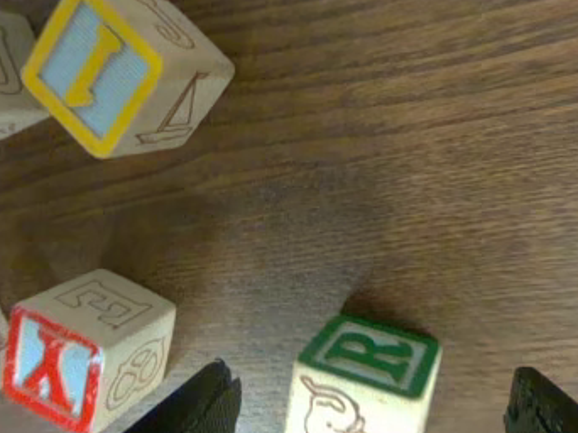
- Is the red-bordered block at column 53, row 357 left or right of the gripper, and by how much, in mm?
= left 82
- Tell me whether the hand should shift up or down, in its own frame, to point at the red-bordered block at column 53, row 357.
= down
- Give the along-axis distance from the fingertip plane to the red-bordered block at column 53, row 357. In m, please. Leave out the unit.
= 0.039
